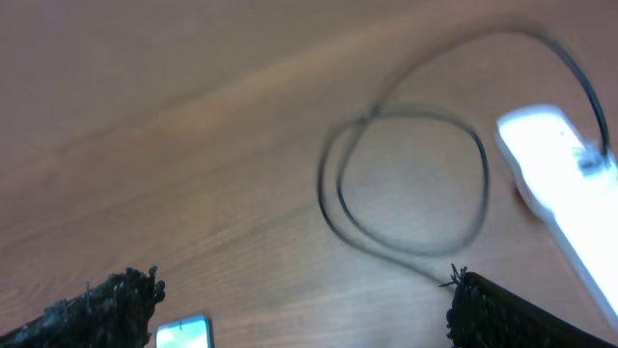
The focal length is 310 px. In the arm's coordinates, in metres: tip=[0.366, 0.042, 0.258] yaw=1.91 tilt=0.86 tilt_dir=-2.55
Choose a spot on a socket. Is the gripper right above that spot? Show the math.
Socket: at (558, 182)
Where the gripper would land: (379, 300)
Offset right in the picture ~ 0.168 m
Offset up in the picture ~ 0.094 m
Picture right, in the arm's axes = (cos(yaw), sin(yaw)) = (cos(1.91), sin(1.91)) = (-0.333, 0.943)
Picture up, in the arm's axes = (-sin(yaw), cos(yaw)) = (-0.943, -0.333)
Move = offset right * picture right + offset up * picture up = 0.168 * (-0.333, 0.943) + 0.094 * (-0.943, -0.333) = (-0.145, 0.127) m
Target = tip + move = (0.366, 0.042) + (-0.145, 0.127) = (0.221, 0.169) m
Length of the move = sqrt((-0.145)**2 + 0.127**2) = 0.193 m
Lined up (within 0.02 m)? 0.193 >= 0.02, so no
